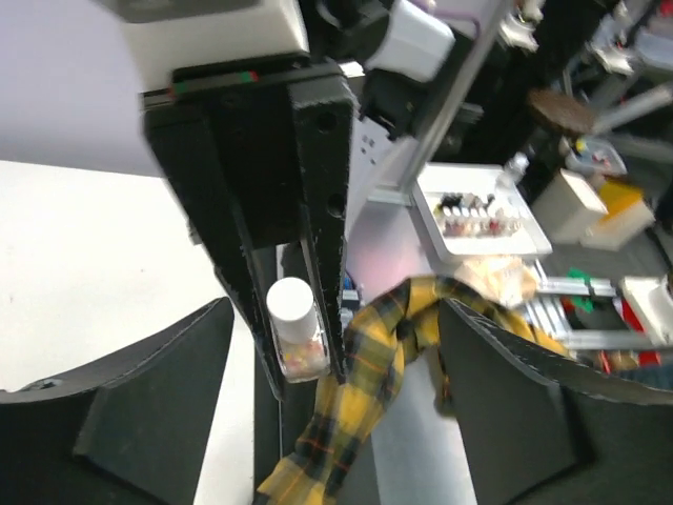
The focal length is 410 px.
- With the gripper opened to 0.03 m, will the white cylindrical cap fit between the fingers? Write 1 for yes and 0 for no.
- 1
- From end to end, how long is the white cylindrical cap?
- Taking its longest dimension, the white cylindrical cap measures about 0.026 m.
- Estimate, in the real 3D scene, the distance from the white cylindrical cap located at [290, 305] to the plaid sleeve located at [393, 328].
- As the crow flies, the white cylindrical cap located at [290, 305] to the plaid sleeve located at [393, 328] is 0.531 m.
